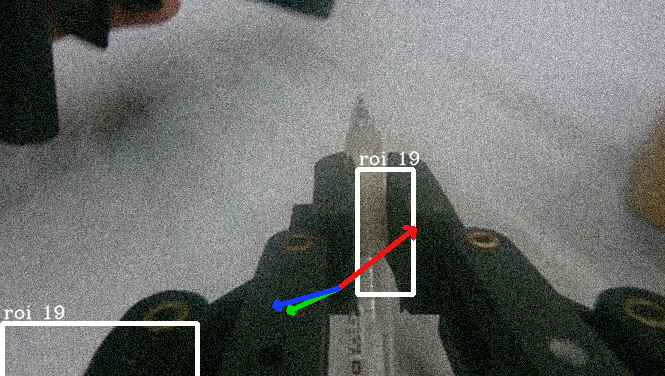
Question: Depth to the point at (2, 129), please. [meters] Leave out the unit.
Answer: 0.148

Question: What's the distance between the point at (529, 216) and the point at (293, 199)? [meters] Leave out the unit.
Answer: 0.085

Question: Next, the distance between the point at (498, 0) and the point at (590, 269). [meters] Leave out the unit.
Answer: 0.150

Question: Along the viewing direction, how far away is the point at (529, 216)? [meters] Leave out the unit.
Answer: 0.125

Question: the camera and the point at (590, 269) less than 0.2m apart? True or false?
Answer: true

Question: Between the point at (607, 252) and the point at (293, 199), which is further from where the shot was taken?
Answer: point at (293, 199)

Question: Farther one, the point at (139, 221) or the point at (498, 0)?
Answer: point at (498, 0)

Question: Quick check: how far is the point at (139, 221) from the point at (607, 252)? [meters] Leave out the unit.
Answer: 0.171

